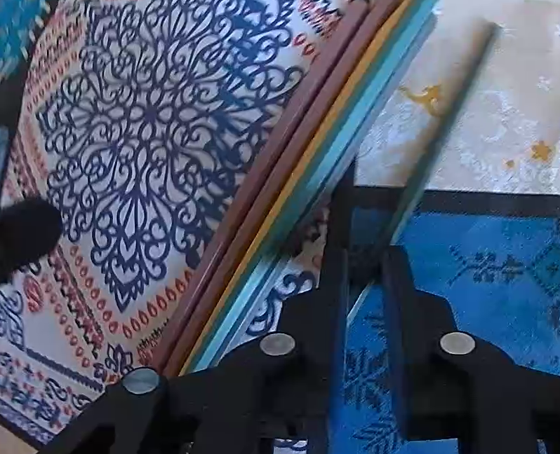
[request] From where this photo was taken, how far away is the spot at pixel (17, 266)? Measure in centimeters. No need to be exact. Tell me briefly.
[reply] Depth: 11 cm.
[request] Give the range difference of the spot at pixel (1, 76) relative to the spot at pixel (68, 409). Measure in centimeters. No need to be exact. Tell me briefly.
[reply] Depth difference is 4 cm.
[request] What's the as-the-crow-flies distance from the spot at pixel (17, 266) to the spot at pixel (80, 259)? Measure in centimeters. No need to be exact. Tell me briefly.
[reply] It comes to 6 cm.
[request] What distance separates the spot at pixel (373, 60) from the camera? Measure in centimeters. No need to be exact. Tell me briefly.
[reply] Looks like 13 cm.
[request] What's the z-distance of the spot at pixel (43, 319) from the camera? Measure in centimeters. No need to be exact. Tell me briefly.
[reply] 17 cm from the camera.
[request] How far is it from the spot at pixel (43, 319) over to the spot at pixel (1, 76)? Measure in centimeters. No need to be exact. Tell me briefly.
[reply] I'd say 14 cm.
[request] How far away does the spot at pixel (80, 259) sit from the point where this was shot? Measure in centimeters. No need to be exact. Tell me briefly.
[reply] 17 cm, roughly.
